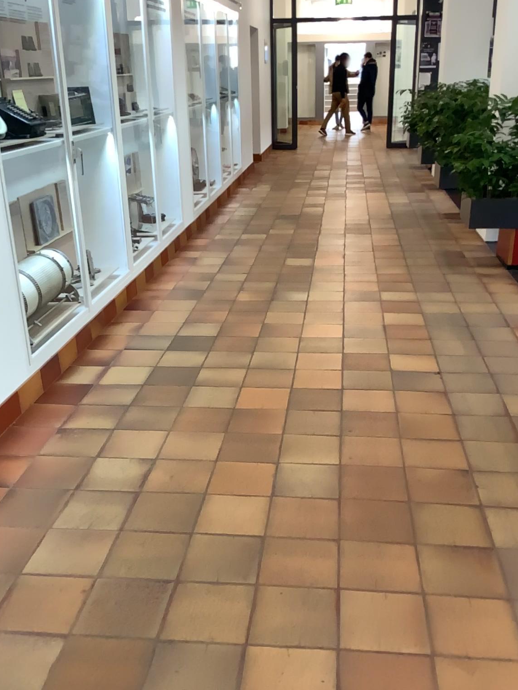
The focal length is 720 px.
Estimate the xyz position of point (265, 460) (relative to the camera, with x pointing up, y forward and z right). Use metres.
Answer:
(-0.47, 2.92, 0.03)

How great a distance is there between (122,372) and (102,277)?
0.86 meters

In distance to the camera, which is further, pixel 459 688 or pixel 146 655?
pixel 146 655

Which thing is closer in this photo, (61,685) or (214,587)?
(61,685)

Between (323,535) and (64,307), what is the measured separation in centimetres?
214

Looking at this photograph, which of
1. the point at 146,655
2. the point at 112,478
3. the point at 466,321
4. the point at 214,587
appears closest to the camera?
the point at 146,655

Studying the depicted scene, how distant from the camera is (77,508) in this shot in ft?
8.65

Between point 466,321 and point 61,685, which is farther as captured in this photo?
point 466,321

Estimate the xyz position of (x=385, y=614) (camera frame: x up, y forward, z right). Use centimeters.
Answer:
(-78, 207, 36)

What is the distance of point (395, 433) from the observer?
311cm

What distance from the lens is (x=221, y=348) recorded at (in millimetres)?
4125

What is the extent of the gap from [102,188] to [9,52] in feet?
2.88

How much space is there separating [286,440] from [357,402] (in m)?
0.49

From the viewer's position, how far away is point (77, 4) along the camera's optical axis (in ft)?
12.7

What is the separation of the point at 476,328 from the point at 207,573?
2.66m

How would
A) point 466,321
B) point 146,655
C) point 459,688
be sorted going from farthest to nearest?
1. point 466,321
2. point 146,655
3. point 459,688

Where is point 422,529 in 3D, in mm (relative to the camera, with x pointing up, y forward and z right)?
(-632, 2457, 560)

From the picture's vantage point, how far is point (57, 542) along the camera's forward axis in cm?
244

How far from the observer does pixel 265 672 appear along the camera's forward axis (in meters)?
1.88

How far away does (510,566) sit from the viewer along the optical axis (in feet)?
7.39

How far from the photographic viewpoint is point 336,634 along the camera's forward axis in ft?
6.58

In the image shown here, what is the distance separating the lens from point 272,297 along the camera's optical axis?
498cm

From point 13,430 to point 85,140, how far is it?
171 centimetres
